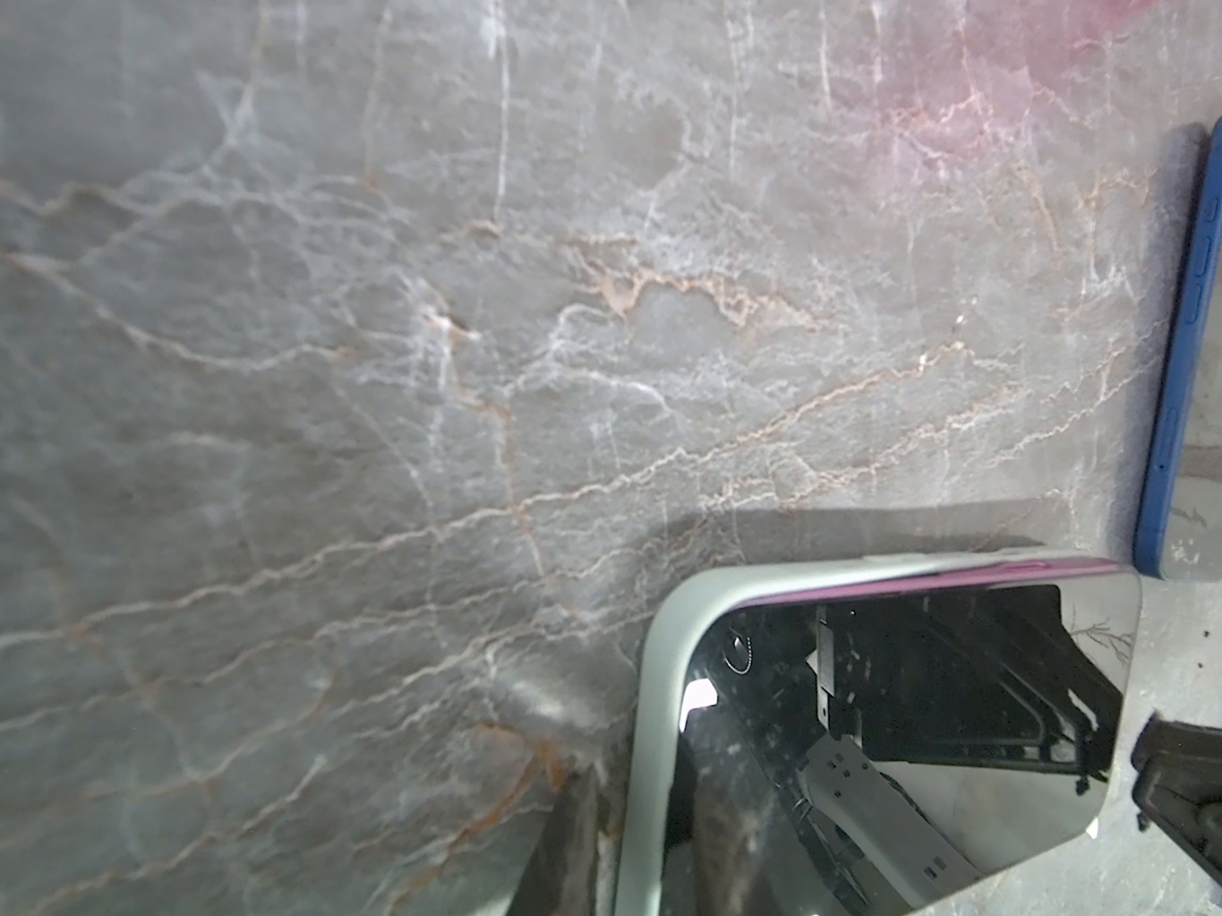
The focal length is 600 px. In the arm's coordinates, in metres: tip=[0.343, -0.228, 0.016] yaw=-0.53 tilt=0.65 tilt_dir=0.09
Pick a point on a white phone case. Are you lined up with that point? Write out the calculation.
White phone case: pixel (665, 677)
Spot straight below the gripper: (633, 801)
Offset right in the picture ~ 0.006 m
Offset up in the picture ~ 0.017 m
Picture right, in the arm's axes = (cos(yaw), sin(yaw)) = (cos(-0.53), sin(-0.53)) = (0.863, -0.506)
Picture up, in the arm's axes = (-sin(yaw), cos(yaw)) = (0.506, 0.863)
Move = offset right * picture right + offset up * picture up = 0.006 * (0.863, -0.506) + 0.017 * (0.506, 0.863) = (0.014, 0.012) m
Goal = tip + move = (0.343, -0.228) + (0.014, 0.012) = (0.357, -0.216) m
Distance to move = sqrt(0.014**2 + 0.012**2) = 0.018 m
Lined up (within 0.02 m)? 0.018 < 0.02, so yes
